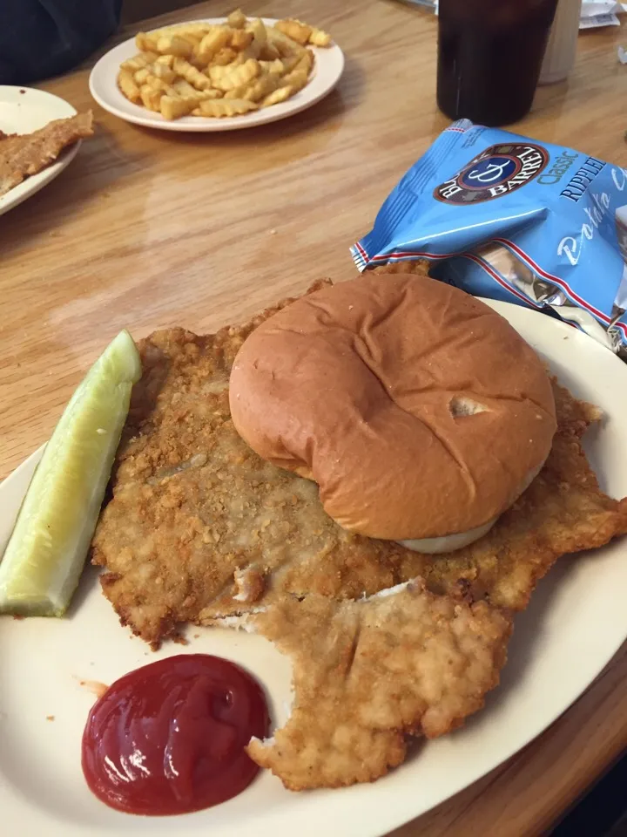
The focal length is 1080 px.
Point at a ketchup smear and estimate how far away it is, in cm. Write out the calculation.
Pixel: (173, 736)
Edges: (86, 779), (262, 692)
Size in the image = √((262 - 86)² + (779 - 692)²) = 196 px
Real size ≈ 6.4 cm
Distance = focal length · real size / size in the image = 1080 · 6.4 / 196 = 35.3 cm
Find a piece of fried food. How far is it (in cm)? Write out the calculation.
Pixel: (374, 678)
Edges: (248, 746), (507, 615)
Size in the image = √((507 - 248)² + (746 - 615)²) = 290 px
Real size ≈ 9.4 cm
Distance = focal length · real size / size in the image = 1080 · 9.4 / 290 = 35.0 cm
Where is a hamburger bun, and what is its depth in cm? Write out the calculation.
Pixel: (396, 405)
Edges: (239, 350), (545, 458)
Size in the image = √((545 - 239)² + (458 - 350)²) = 324 px
Real size ≈ 11.6 cm
Distance = focal length · real size / size in the image = 1080 · 11.6 / 324 = 38.7 cm
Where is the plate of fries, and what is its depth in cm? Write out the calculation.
Pixel: (217, 73)
Edges: (90, 85), (342, 61)
Size in the image = √((342 - 90)² + (85 - 61)²) = 253 px
Real size ≈ 16.1 cm
Distance = focal length · real size / size in the image = 1080 · 16.1 / 253 = 68.7 cm
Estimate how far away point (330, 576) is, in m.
0.380
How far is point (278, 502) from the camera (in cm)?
40.2
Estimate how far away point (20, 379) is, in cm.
51.2
